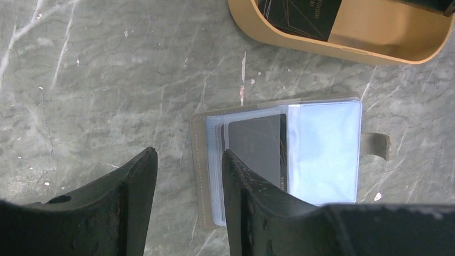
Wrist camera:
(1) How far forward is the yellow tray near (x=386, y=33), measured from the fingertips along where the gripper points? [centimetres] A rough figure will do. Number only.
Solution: 14
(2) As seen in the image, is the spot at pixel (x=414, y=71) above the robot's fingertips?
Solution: yes
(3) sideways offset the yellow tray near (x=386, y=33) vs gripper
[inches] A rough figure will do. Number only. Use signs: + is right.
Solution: 7
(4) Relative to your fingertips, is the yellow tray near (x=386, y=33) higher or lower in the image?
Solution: higher
